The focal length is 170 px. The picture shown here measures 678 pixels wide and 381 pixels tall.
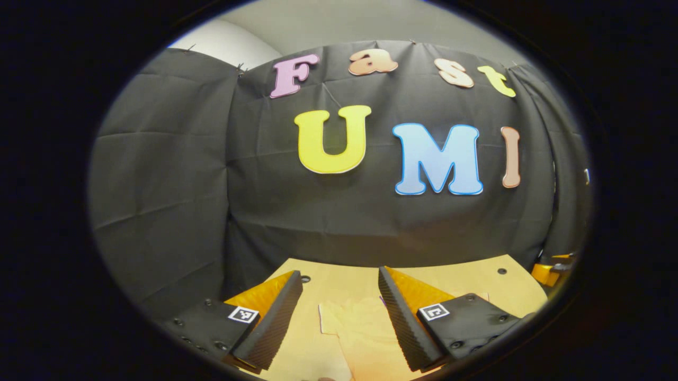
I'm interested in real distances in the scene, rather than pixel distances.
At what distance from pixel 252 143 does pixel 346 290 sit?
3.235 ft

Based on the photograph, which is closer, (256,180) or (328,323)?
(328,323)

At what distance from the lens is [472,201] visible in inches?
23.87

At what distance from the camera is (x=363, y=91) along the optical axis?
2.348ft

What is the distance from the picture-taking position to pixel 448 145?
24.31 inches

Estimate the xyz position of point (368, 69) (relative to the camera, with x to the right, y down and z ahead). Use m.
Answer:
(0.161, -0.817, 0.691)

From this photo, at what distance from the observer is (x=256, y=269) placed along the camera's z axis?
2.943 ft

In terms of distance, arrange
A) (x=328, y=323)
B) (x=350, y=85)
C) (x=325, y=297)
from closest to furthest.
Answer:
(x=328, y=323) < (x=325, y=297) < (x=350, y=85)

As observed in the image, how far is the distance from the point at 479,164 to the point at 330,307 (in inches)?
36.49

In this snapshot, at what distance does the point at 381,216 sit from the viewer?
72.4 centimetres

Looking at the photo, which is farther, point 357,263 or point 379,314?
point 357,263

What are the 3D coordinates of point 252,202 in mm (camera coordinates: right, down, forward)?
(-491, 45, 867)

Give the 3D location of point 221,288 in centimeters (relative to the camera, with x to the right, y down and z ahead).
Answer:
(-75.2, 66.7, 71.5)

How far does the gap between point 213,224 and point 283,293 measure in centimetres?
99.3

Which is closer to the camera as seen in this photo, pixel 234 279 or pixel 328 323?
pixel 328 323

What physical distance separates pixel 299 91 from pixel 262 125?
308mm

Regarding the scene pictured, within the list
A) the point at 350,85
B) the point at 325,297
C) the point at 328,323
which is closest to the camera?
the point at 328,323

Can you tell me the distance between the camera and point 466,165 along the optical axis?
0.597m

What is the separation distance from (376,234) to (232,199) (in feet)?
2.827

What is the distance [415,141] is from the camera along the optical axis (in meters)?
0.663

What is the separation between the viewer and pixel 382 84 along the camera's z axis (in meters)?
0.686

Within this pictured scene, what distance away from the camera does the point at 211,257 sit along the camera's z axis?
2.356ft

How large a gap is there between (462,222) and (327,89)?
1.031 meters
